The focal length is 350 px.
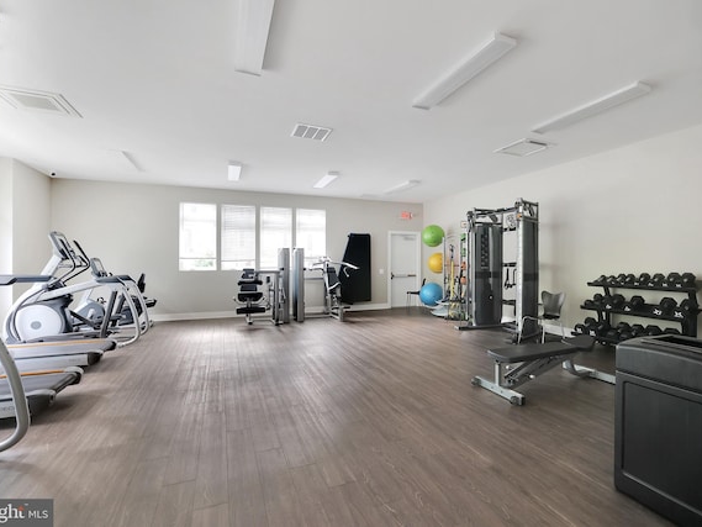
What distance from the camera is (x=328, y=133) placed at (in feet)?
14.3

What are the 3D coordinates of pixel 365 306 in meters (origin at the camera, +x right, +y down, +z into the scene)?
(0.40, 1.12, 9.01)

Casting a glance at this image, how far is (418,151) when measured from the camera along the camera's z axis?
5.02m

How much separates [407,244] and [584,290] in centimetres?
475

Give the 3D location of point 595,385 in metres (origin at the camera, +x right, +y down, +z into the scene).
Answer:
(2.44, 1.22, 3.37)

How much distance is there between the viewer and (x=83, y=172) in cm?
641

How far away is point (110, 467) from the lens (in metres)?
2.12

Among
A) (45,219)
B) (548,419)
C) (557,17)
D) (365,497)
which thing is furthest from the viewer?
(45,219)

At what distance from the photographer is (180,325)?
22.8 ft

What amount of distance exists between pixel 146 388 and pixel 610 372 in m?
4.87

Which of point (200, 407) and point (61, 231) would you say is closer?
point (200, 407)

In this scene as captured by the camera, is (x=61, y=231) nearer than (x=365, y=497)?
No

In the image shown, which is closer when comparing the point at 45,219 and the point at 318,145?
the point at 318,145

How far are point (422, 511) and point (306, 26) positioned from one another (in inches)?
118

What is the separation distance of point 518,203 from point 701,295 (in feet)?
7.86

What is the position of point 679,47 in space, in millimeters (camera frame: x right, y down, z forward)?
(2467, -1621, 2516)

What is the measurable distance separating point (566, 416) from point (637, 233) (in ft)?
10.8

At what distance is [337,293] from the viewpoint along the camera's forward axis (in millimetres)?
7946

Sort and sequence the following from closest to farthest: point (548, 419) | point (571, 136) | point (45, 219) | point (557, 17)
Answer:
point (557, 17), point (548, 419), point (571, 136), point (45, 219)

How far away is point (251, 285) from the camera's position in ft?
23.6

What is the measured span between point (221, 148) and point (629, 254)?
5.89 m

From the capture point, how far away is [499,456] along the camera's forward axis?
216 centimetres

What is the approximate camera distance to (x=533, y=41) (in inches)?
97.9
